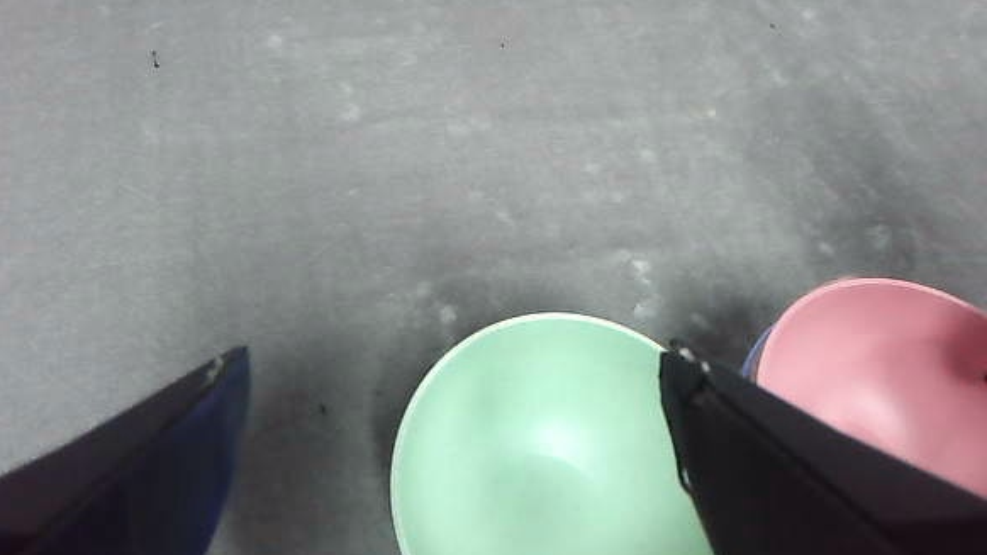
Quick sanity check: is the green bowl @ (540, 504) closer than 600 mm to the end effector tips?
Yes.
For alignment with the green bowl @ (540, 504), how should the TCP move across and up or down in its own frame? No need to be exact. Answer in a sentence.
Shift 40 mm to the right and 189 mm down.
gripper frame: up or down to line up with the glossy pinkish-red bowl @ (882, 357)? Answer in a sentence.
Shift down.
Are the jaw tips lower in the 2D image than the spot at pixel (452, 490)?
No.
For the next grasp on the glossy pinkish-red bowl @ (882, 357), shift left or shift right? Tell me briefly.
Right, as far as I can tell.
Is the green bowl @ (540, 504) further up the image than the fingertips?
No.
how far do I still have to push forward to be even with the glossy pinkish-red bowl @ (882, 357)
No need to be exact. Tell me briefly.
Roughly 221 mm.
